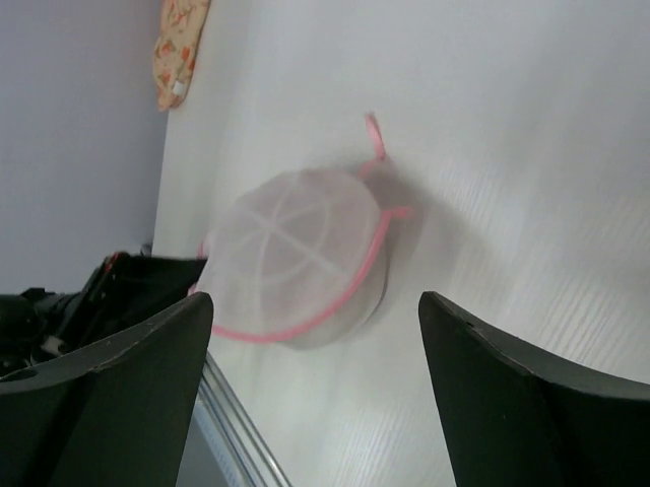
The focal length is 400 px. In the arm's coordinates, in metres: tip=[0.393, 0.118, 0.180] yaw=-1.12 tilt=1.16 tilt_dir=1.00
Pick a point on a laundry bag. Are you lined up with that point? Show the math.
Laundry bag: at (295, 274)
Where the gripper would land if lowered vertically: (511, 282)
Offset right in the image ≈ -0.106 m
Offset up in the image ≈ 0.004 m
Image right, in the arm's axes = (cos(yaw), sin(yaw)) = (cos(-1.12), sin(-1.12)) = (0.436, -0.900)
Image up, in the arm's axes = (-sin(yaw), cos(yaw)) = (0.900, 0.436)
Move = offset right × image right + offset up × image up = -0.106 × (0.436, -0.900) + 0.004 × (0.900, 0.436) = (-0.043, 0.097) m
New position = tip + move = (0.393, 0.118) + (-0.043, 0.097) = (0.350, 0.215) m
Length of the move = √((-0.043)² + 0.097²) = 0.106 m
Lined up (within 0.02 m)? 0.106 ≥ 0.02, so no
